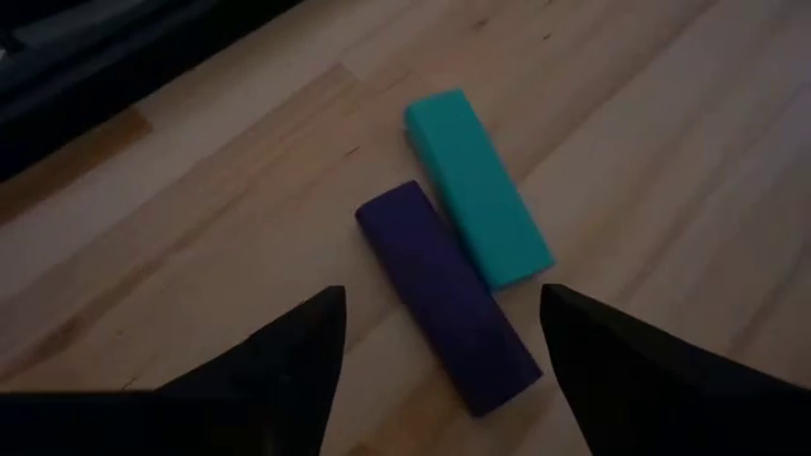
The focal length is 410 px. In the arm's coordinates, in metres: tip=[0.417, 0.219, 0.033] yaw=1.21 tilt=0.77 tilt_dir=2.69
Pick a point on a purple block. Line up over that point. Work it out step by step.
Purple block: pixel (444, 298)
Going straight down, the gripper lands at: (439, 314)
Error right in the image ≈ 0.001 m
Error up in the image ≈ 0.005 m
Image right, in the arm's axes = (cos(yaw), sin(yaw)) = (cos(1.21), sin(1.21)) = (0.353, 0.936)
Image up, in the arm's axes = (-sin(yaw), cos(yaw)) = (-0.936, 0.353)
Move = error right × image right + error up × image up = 0.001 × (0.353, 0.936) + 0.005 × (-0.936, 0.353) = (-0.004, 0.003) m
Goal = tip + move = (0.417, 0.219) + (-0.004, 0.003) = (0.413, 0.222) m
Distance to move = √((-0.004)² + 0.003²) = 0.005 m
Lined up before the move (within 0.02 m)? 0.005 < 0.02, so yes
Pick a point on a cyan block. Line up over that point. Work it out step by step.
Cyan block: pixel (477, 190)
Going straight down, the gripper lands at: (439, 314)
Error right in the image ≈ 0.014 m
Error up in the image ≈ 0.040 m
Image right, in the arm's axes = (cos(yaw), sin(yaw)) = (cos(1.21), sin(1.21)) = (0.353, 0.936)
Image up, in the arm's axes = (-sin(yaw), cos(yaw)) = (-0.936, 0.353)
Move = error right × image right + error up × image up = 0.014 × (0.353, 0.936) + 0.040 × (-0.936, 0.353) = (-0.032, 0.027) m
Goal = tip + move = (0.417, 0.219) + (-0.032, 0.027) = (0.385, 0.246) m
Distance to move = √((-0.032)² + 0.027²) = 0.042 m
Lined up before the move (within 0.02 m)? 0.042 ≥ 0.02, so no
